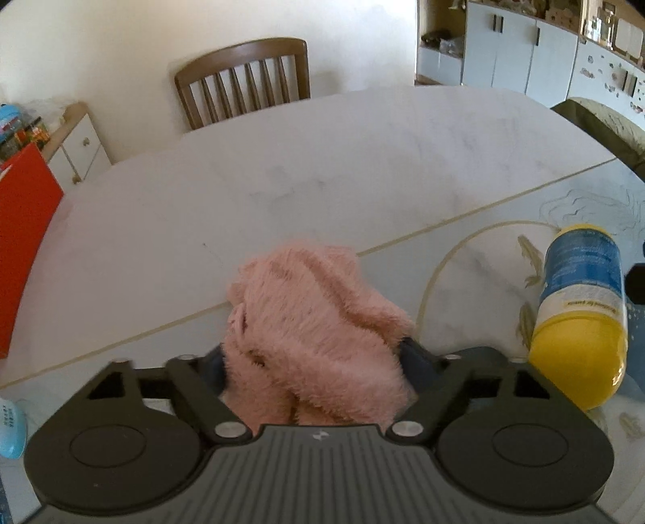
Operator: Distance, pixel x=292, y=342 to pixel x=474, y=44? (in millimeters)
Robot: 2671 mm.
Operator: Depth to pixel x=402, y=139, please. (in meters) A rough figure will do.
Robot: 0.32 m.
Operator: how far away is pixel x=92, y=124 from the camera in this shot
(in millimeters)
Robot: 706 mm.
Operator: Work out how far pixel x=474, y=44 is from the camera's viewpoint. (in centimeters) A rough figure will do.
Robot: 166 cm.
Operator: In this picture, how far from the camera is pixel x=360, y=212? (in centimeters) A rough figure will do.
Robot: 24 cm.
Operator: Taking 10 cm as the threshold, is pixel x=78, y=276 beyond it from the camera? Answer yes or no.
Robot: Yes.
